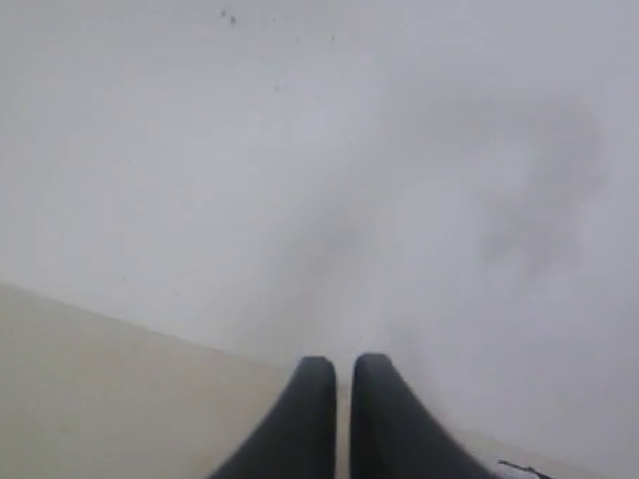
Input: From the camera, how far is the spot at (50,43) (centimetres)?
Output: It's 58.8 centimetres away.
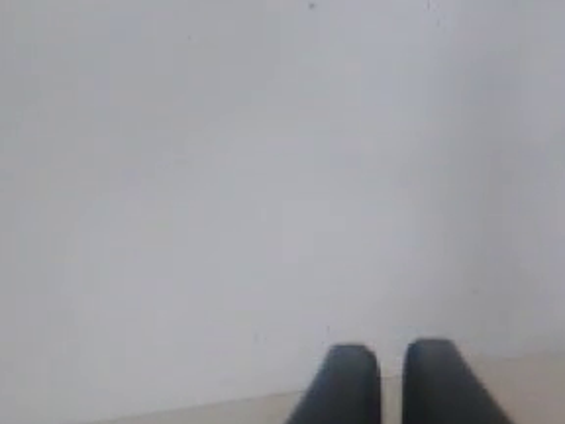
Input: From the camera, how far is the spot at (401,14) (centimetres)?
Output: It's 66.2 centimetres away.
